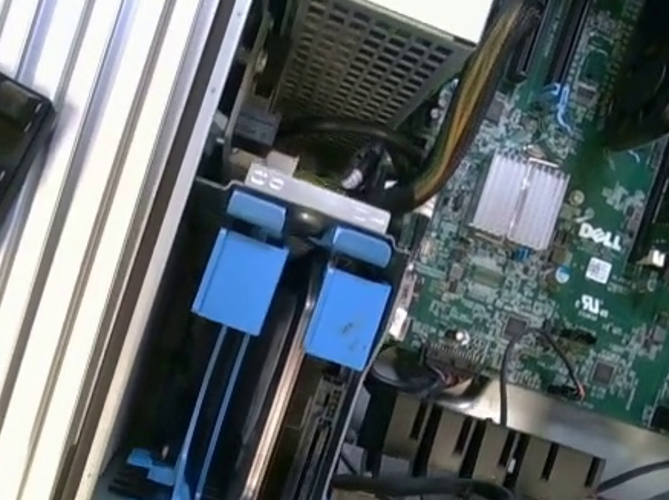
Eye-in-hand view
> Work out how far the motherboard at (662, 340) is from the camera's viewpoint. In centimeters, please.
33.8 cm.
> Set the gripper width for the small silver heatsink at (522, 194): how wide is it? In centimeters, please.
4.4 cm.
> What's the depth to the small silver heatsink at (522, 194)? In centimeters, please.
31.8 cm.
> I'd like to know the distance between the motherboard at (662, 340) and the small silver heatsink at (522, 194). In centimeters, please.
11.9 cm.
